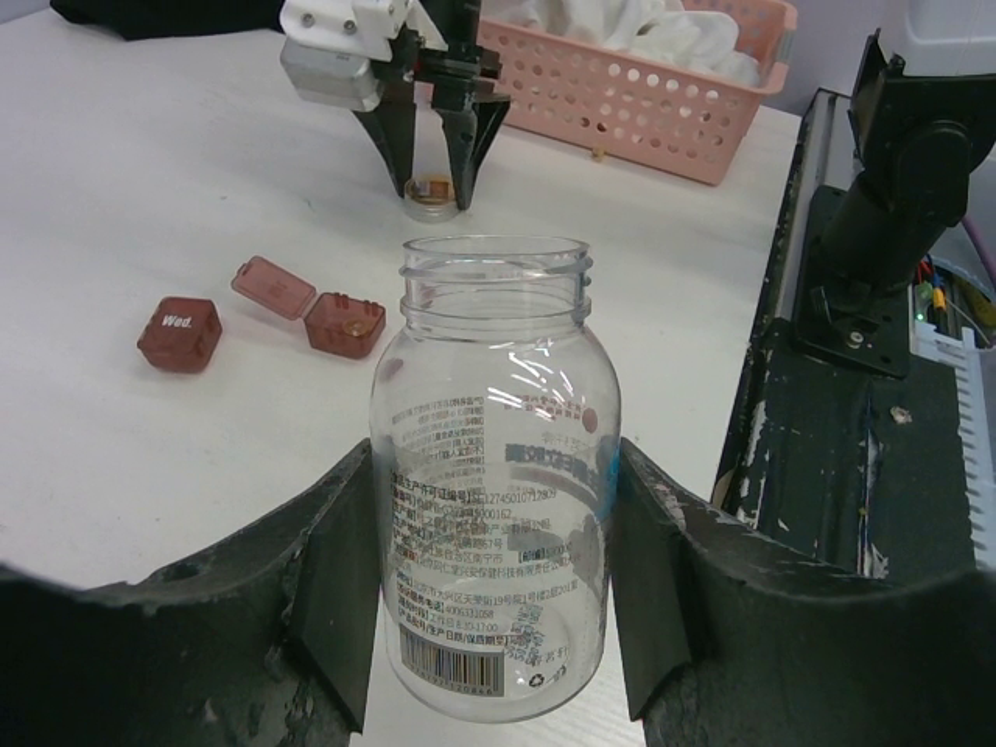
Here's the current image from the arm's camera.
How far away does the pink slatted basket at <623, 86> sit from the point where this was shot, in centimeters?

In this image, the depth of the pink slatted basket at <623, 86> is roughly 45.3 cm.

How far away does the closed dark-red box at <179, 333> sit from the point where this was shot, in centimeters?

In this image, the depth of the closed dark-red box at <179, 333> is roughly 30.6 cm.

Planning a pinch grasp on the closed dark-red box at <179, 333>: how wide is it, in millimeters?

The width of the closed dark-red box at <179, 333> is 34 mm.

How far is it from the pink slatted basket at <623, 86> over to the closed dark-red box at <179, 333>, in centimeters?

From the pink slatted basket at <623, 86> to the closed dark-red box at <179, 333> it is 35.1 cm.

